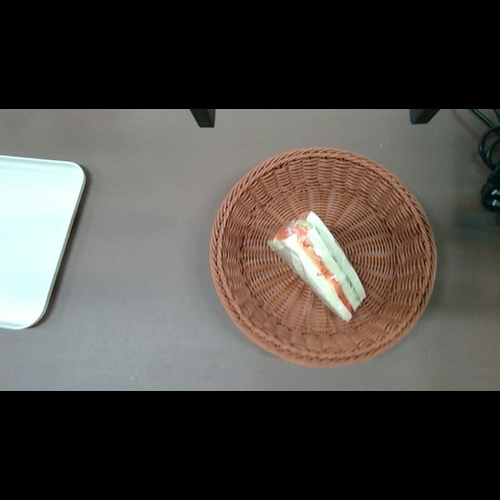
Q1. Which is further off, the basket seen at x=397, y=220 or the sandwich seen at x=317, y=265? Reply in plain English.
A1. That's the basket.

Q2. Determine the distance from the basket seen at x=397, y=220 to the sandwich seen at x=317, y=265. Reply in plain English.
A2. Roughly 164mm in a straight line.

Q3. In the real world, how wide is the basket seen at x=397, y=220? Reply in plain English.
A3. 289mm

